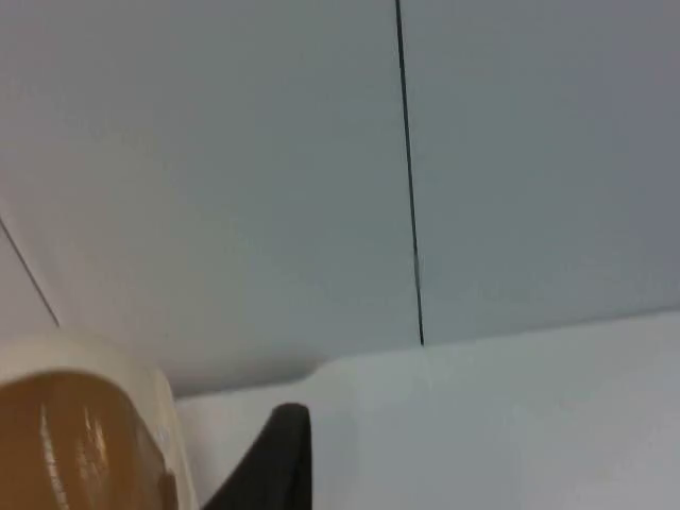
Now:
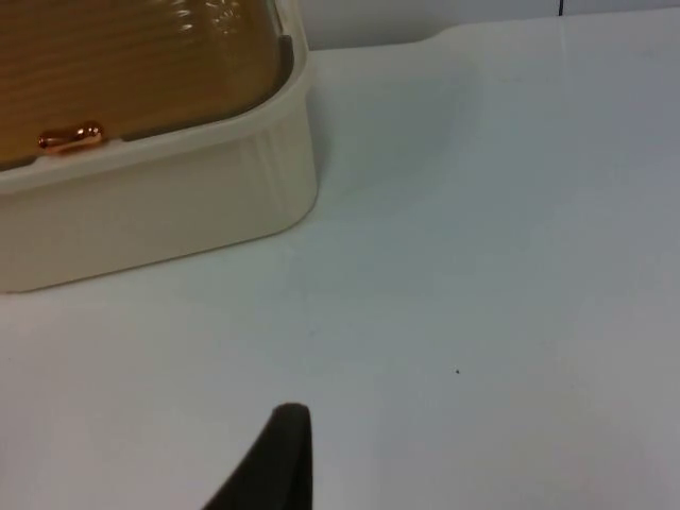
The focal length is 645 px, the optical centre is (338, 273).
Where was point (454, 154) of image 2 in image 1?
out of view
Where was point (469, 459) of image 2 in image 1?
out of view
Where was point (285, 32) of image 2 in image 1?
[167, 465]
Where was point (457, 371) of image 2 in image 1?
out of view
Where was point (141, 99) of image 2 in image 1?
out of view
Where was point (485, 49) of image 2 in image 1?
[360, 386]
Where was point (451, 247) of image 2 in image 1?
out of view
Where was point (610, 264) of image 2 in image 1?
out of view
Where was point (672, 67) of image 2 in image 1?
[526, 405]
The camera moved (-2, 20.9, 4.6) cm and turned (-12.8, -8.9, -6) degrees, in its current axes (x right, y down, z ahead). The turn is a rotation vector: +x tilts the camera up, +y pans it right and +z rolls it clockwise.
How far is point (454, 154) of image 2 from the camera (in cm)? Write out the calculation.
Same point in image 1: out of view, so can't triangulate
Estimated depth ≈ 58.7 cm
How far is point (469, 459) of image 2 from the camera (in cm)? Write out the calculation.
Same point in image 1: out of view, so can't triangulate
Estimated depth ≈ 39.7 cm
